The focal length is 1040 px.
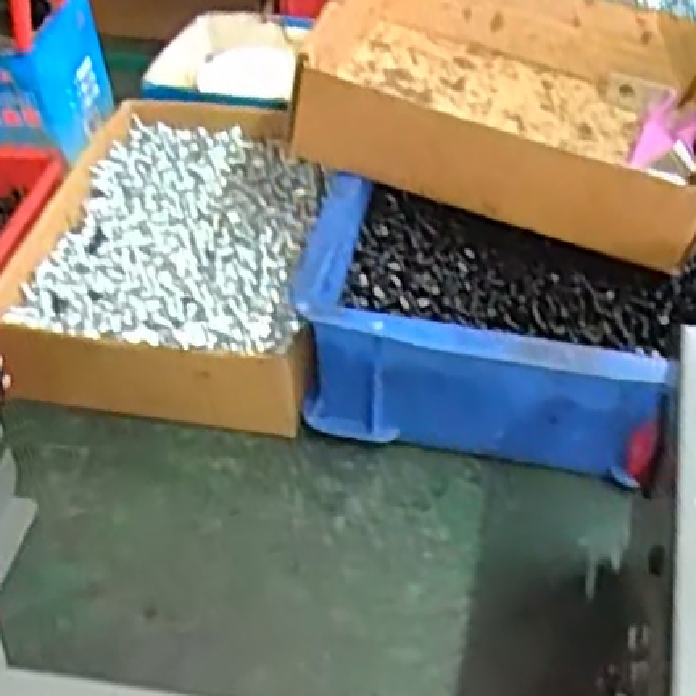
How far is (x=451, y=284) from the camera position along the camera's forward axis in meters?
0.543

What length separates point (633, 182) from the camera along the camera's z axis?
0.481 metres

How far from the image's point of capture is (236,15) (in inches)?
29.63

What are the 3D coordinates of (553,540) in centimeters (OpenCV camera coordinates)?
(9.4, 8.8, 47.0)

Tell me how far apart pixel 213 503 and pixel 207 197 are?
0.694 ft

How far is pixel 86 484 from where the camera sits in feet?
1.665

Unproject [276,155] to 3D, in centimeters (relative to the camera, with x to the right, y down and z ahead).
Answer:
(-4.4, -11.8, 64.2)

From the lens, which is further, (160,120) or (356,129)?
(160,120)

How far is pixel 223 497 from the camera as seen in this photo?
1.634 feet

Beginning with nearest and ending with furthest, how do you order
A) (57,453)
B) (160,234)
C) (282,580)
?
1. (282,580)
2. (57,453)
3. (160,234)

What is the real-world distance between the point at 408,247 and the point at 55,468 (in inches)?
8.42

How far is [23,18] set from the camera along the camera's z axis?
622mm

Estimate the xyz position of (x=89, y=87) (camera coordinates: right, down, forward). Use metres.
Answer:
(-0.170, -0.171, 0.686)

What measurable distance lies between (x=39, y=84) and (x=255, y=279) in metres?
0.195

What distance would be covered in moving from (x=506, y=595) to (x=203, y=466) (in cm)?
16.1

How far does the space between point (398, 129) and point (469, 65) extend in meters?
0.168

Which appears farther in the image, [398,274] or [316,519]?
[398,274]

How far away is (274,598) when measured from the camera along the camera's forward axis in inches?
17.83

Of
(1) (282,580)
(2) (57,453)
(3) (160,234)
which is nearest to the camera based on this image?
(1) (282,580)

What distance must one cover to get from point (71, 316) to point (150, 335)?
0.056m

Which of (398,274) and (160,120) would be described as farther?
(160,120)

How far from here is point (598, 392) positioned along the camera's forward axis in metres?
0.453

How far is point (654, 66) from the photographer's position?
2.118ft
